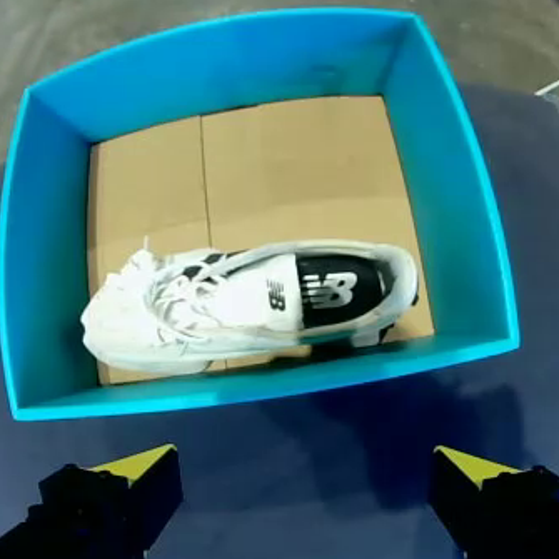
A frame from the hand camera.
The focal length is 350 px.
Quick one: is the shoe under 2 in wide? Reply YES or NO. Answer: NO
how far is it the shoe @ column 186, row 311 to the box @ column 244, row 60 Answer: Approximately 9.5 in
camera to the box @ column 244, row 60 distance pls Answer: Approximately 10.2 in
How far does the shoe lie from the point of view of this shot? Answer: Approximately 9.7 in
